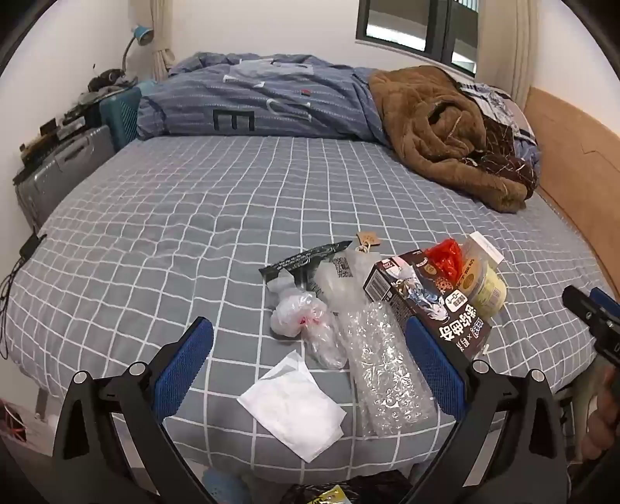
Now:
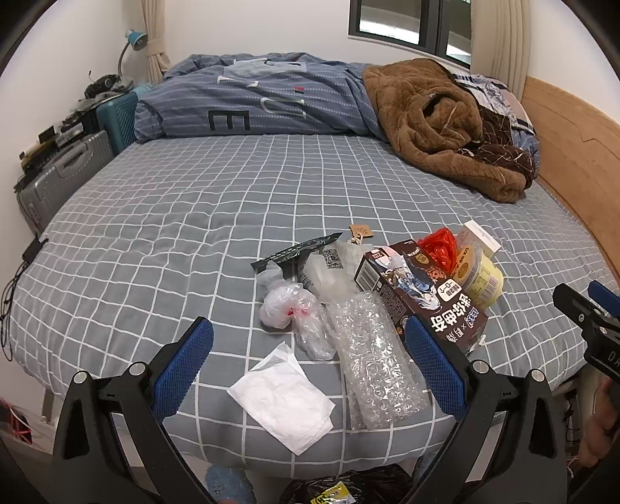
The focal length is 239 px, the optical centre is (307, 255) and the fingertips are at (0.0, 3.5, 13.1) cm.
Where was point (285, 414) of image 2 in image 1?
[296, 422]
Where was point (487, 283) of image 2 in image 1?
[491, 294]
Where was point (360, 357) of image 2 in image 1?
[372, 367]
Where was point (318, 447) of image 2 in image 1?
[328, 454]
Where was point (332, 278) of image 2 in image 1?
[342, 287]
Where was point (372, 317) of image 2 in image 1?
[383, 327]
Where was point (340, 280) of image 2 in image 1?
[350, 289]
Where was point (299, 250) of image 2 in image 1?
[309, 257]
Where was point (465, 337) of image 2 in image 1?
[470, 346]
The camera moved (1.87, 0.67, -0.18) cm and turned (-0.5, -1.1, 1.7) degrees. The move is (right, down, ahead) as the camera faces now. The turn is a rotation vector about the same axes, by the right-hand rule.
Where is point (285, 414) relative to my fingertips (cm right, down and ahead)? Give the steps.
Same point in image 1: (296, 422)
Lens distortion: too large to triangulate
Depth by eye ≈ 19.0 cm
Right of the camera ≈ -2.1 cm
Down from the camera ≈ 15.1 cm
From the fingertips = (right, down, depth) - fingertips = (-2.1, 15.1, 19.0) - (0.0, 3.5, 13.1) = (-2.1, 11.6, 5.9) cm
Between the fingers? no
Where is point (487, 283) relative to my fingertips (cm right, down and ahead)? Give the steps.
Same point in image 1: (491, 294)
Lens distortion: too large to triangulate
Depth by eye ≈ 24.3 cm
Right of the camera ≈ 23.3 cm
Down from the camera ≈ 3.7 cm
From the fingertips = (right, down, depth) - fingertips = (23.3, 3.7, 24.3) - (0.0, 3.5, 13.1) = (23.3, 0.2, 11.2) cm
Between the fingers? no
